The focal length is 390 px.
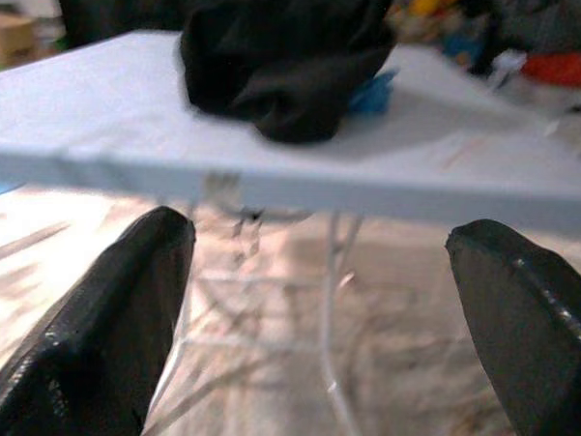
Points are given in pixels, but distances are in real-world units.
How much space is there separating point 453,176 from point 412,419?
73.9cm

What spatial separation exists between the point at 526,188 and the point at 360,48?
21.5cm

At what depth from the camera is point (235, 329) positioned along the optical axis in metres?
1.097

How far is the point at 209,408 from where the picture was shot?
2.960 feet

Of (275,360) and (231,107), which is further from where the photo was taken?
(275,360)

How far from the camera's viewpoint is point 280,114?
374 millimetres

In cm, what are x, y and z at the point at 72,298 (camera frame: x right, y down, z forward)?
(-3.5, 1.3, 6.2)

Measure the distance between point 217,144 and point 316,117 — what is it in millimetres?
104

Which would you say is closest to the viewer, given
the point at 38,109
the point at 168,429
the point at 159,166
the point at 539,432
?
the point at 539,432

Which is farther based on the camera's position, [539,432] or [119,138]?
[119,138]

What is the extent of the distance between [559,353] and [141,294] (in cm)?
6.9

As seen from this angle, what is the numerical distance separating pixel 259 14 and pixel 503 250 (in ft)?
1.217

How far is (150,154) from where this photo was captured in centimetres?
36.6

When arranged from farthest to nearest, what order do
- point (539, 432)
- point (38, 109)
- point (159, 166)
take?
1. point (38, 109)
2. point (159, 166)
3. point (539, 432)

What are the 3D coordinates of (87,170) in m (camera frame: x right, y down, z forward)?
(-0.190, -0.044, 0.361)

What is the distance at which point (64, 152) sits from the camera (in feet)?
1.197

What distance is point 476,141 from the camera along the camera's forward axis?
449mm

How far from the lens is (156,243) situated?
80 mm

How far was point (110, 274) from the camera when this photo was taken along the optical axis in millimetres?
66

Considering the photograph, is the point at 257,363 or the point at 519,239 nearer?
the point at 519,239

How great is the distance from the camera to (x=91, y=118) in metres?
0.440

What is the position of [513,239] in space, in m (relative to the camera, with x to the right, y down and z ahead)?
(0.047, 0.005, 0.083)

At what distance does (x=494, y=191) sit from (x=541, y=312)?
0.333 m
